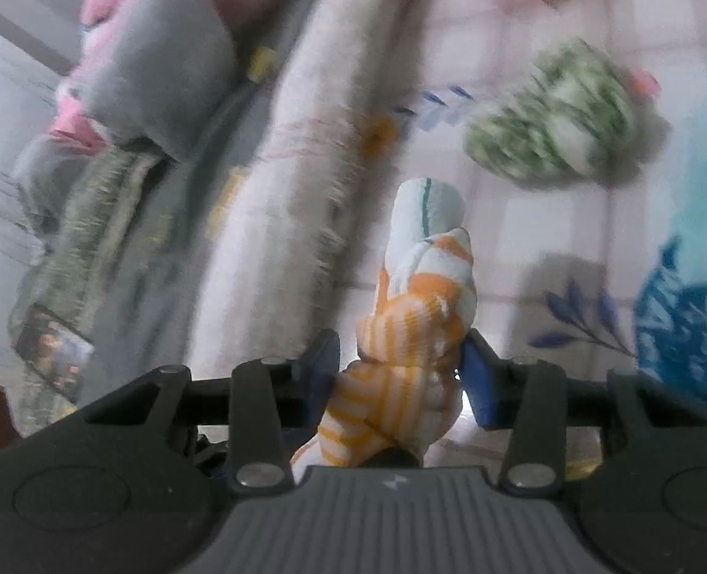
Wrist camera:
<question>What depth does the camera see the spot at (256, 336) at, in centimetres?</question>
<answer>~22.9cm.</answer>
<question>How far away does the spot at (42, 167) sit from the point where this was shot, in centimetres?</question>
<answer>~70.6cm.</answer>
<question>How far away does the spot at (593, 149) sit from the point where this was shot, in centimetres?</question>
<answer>~17.9cm.</answer>
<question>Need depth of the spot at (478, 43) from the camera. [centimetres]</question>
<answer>~26.2cm.</answer>
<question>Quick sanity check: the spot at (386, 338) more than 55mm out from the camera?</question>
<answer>Yes.</answer>
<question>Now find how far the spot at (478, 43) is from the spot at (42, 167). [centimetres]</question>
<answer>~80.9cm.</answer>
